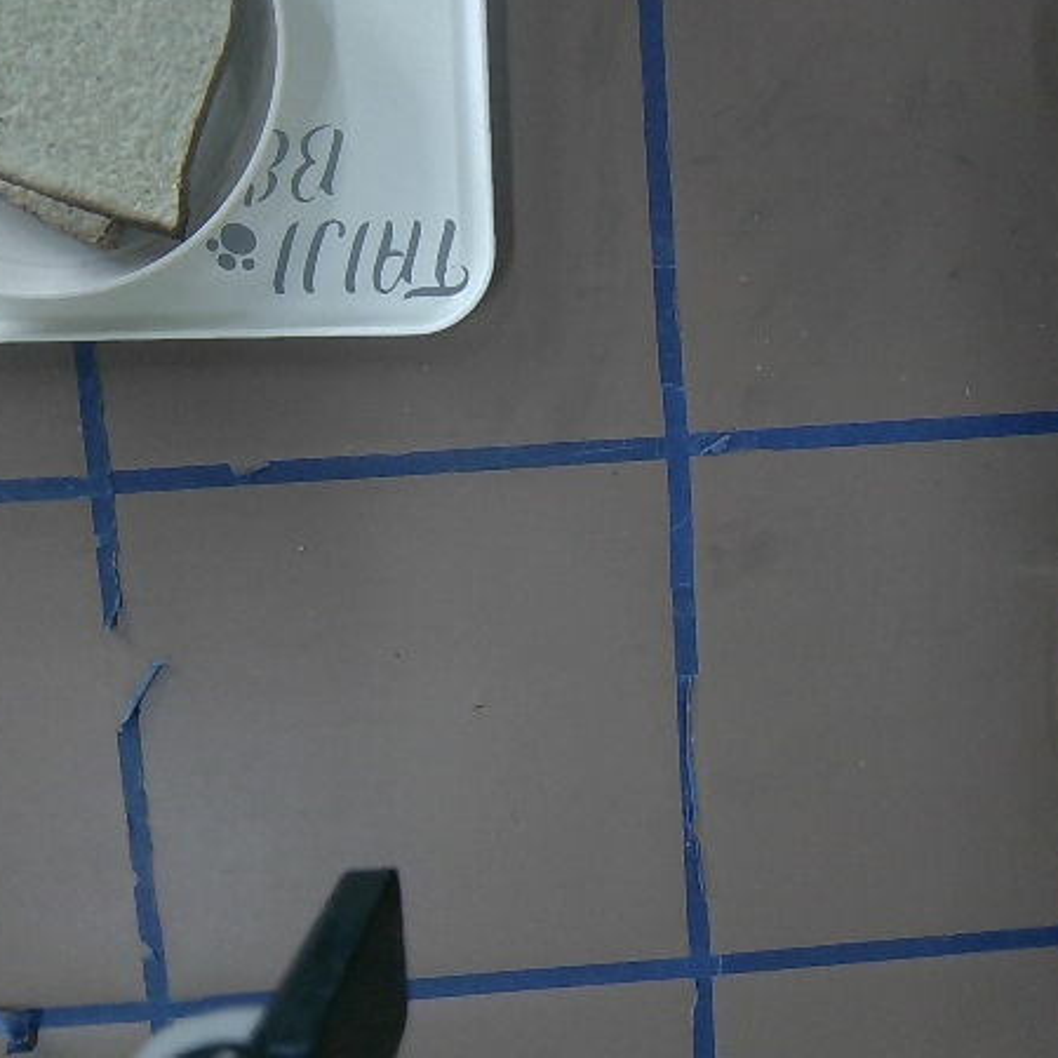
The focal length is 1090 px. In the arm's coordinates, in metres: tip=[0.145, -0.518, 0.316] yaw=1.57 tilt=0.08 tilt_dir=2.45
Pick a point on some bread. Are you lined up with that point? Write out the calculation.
Bread: pixel (59, 57)
Spot straight below the gripper: (639, 591)
Error right in the image ~ -0.211 m
Error up in the image ~ 0.211 m
Image right, in the arm's axes = (cos(yaw), sin(yaw)) = (cos(1.57), sin(1.57)) = (0.001, 1.000)
Image up, in the arm's axes = (-sin(yaw), cos(yaw)) = (-1.000, 0.001)
Move = error right * image right + error up * image up = -0.211 * (0.001, 1.000) + 0.211 * (-1.000, 0.001) = (-0.211, -0.211) m
Goal = tip + move = (0.145, -0.518) + (-0.211, -0.211) = (-0.066, -0.729) m
Length of the move = sqrt((-0.211)**2 + (-0.211)**2) = 0.298 m
Lined up (within 0.02 m)? 0.298 >= 0.02, so no
